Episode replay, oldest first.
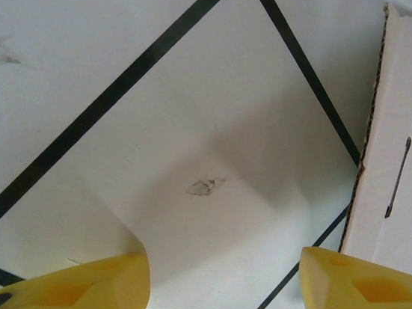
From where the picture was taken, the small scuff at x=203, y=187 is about 3.5 inches away.
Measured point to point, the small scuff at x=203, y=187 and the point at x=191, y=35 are 1.7 inches apart.
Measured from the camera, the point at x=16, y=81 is 2.4 inches away.
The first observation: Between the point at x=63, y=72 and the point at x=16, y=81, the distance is 0.4 inches.
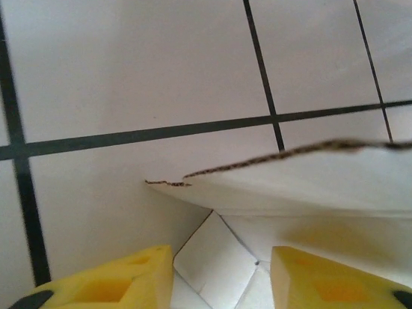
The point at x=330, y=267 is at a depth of 2.9 inches.
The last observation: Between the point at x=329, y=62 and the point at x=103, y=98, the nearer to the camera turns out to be the point at x=103, y=98.
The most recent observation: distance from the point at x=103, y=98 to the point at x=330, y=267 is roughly 3.3 inches
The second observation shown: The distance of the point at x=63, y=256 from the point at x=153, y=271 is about 1.1 inches.
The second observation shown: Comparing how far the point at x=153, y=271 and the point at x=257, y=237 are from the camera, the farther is the point at x=257, y=237.
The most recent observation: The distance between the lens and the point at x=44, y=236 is 3.3 inches.
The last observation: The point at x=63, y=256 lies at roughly 3.3 inches from the camera.
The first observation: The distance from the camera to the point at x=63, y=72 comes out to 2.6 inches.
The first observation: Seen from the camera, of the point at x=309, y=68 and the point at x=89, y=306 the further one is the point at x=309, y=68.
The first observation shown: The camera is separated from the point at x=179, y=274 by 3.7 inches.
